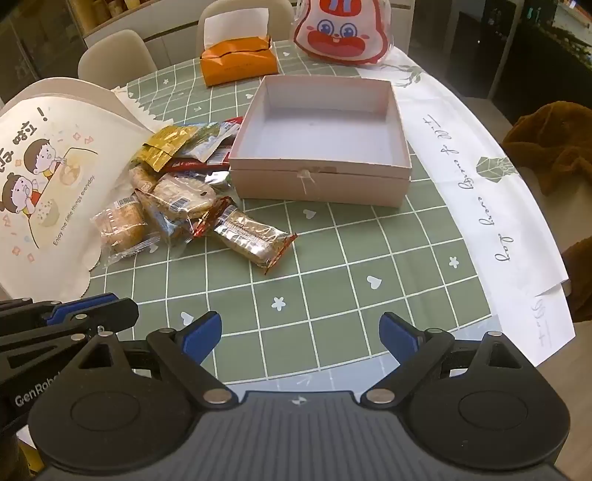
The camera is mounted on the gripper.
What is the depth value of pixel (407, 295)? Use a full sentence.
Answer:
Seen from the camera, pixel (407, 295) lies at a depth of 27 cm.
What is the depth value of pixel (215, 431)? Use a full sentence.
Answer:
Seen from the camera, pixel (215, 431) lies at a depth of 4 cm.
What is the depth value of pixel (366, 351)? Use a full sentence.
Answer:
Seen from the camera, pixel (366, 351) lies at a depth of 25 cm.
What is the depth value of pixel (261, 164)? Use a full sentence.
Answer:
Seen from the camera, pixel (261, 164) lies at a depth of 28 cm.
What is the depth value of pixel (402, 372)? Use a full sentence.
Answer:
Seen from the camera, pixel (402, 372) lies at a depth of 6 cm.
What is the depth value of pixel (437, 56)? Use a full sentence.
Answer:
Seen from the camera, pixel (437, 56) lies at a depth of 173 cm.
